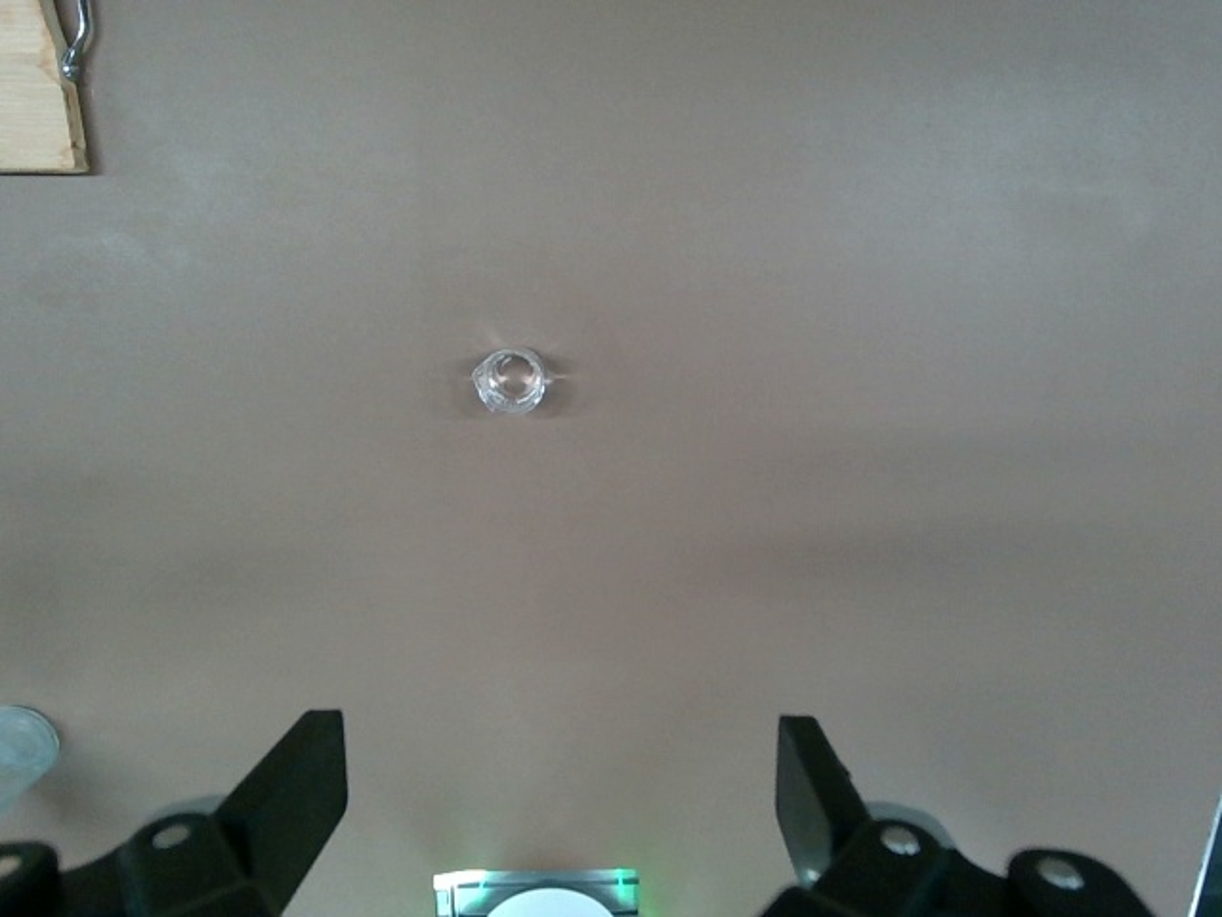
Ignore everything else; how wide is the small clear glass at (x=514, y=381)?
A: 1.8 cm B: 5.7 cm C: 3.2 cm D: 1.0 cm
B: 5.7 cm
